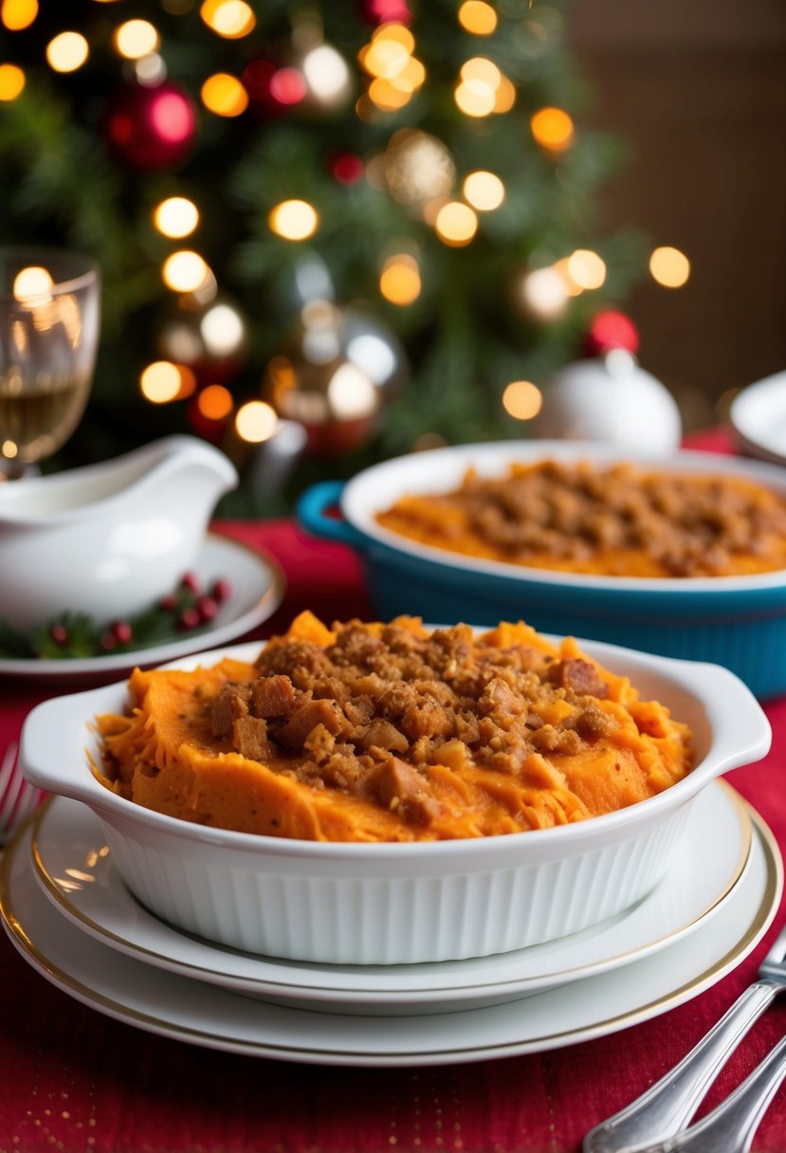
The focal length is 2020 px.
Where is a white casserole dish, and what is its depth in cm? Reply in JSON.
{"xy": [412, 873], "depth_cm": 67.7}
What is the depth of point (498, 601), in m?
0.928
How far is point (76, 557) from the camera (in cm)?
95.5
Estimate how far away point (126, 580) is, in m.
0.970
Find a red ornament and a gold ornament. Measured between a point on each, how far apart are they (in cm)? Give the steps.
Red ornament: pixel (151, 126), depth ≈ 135.6 cm
Gold ornament: pixel (336, 376), depth ≈ 144.3 cm
Difference across the image ≈ 20.0 cm
Depth difference = 144.3 − 135.6 = 8.7 cm
Straight-line distance = √(difference across the image² + depth difference²) = √(20.0² + 8.7²) = 21.8 cm
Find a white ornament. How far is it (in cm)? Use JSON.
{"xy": [610, 406], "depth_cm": 128.3}
